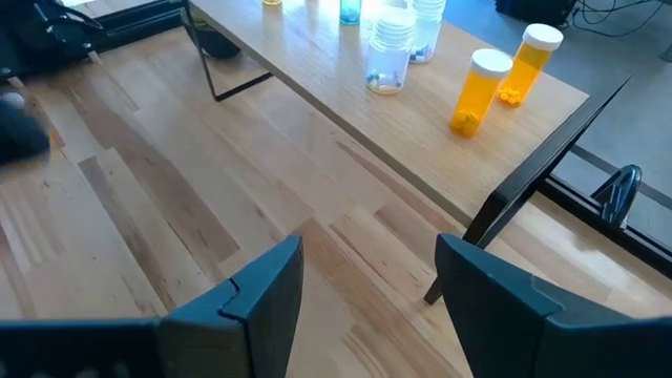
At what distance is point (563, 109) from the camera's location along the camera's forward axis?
29.3cm

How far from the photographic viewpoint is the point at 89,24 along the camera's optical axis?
0.545 m

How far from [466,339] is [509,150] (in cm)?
21.1

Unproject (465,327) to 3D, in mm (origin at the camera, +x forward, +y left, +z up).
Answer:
(87, -31, -35)

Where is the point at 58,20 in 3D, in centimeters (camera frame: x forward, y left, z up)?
(51.0, 43.2, 25.6)

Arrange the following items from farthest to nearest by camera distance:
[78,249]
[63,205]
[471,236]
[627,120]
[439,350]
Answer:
[627,120] → [63,205] → [78,249] → [439,350] → [471,236]

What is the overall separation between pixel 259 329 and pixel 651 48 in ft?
10.219

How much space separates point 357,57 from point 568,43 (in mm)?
2521

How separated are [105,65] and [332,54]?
0.424m

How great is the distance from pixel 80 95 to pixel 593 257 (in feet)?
2.307

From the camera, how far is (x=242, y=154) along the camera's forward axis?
1.434ft

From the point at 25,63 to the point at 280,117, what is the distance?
1.243 feet

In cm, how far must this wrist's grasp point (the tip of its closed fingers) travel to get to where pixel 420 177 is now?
14.2

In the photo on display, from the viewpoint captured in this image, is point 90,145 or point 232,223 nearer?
point 232,223

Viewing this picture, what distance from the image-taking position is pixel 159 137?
1.470 ft

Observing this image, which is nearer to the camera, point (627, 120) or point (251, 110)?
point (251, 110)

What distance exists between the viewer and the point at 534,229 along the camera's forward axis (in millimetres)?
394

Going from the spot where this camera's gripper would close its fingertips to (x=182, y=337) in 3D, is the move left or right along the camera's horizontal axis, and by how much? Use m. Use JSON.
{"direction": "left", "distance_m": 0.029}

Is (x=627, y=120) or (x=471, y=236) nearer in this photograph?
(x=471, y=236)

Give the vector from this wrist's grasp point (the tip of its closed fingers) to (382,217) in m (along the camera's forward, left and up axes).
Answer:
(0.282, -0.035, -0.014)

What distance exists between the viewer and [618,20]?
2.414m

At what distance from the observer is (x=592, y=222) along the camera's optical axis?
39.7cm

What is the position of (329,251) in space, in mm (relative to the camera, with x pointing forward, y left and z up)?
(363, 15, -66)

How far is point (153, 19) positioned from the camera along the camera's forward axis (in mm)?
590

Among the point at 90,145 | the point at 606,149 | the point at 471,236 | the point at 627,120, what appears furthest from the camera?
the point at 627,120

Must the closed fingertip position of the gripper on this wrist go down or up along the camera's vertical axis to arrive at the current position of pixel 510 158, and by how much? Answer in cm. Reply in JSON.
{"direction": "up", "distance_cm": 4.2}

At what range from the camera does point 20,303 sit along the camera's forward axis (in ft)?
1.027
